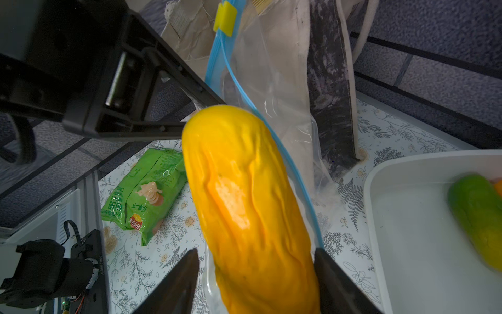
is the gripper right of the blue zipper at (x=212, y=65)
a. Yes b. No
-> a
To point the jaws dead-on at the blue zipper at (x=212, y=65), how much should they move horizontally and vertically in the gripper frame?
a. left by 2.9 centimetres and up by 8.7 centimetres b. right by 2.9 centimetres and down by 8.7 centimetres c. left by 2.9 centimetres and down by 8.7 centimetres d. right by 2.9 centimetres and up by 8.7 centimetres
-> a
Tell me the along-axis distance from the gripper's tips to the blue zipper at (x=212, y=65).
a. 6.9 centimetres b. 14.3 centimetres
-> a
